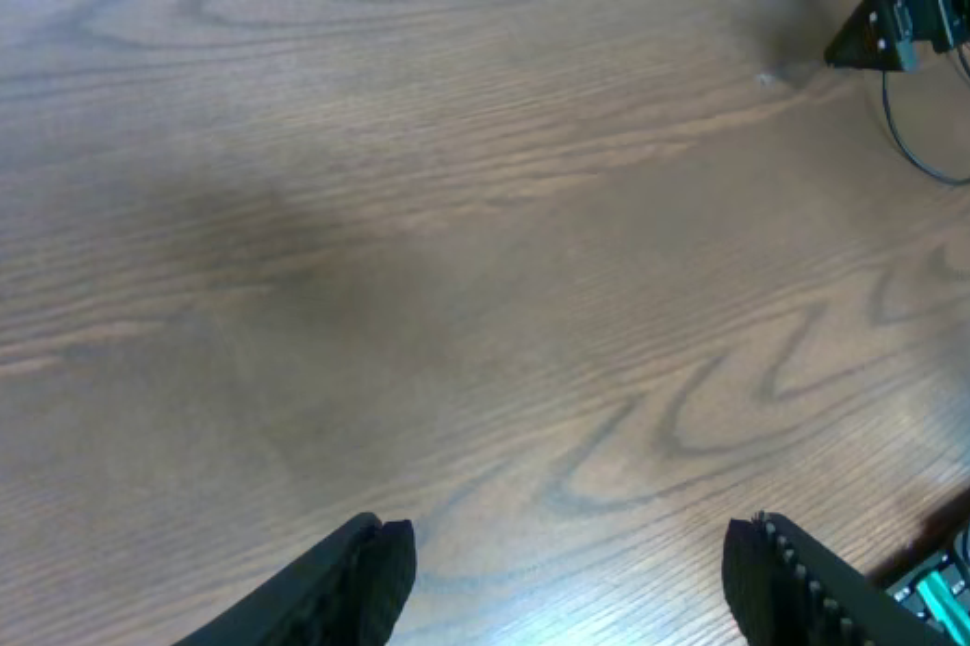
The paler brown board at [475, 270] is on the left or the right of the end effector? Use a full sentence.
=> For alignment with the paler brown board at [475, 270], the direction of travel is left.
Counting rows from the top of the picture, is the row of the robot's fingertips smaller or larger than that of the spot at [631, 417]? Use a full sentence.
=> The row number is larger for the robot's fingertips.
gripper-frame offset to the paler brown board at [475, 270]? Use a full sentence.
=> In the end effector's own frame, reaching the paler brown board at [475, 270] takes a move of 7.4 centimetres left, 8.8 centimetres down and 36.9 centimetres forward.
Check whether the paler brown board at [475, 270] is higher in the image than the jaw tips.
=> Yes.
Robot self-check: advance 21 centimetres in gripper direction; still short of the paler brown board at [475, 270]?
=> yes
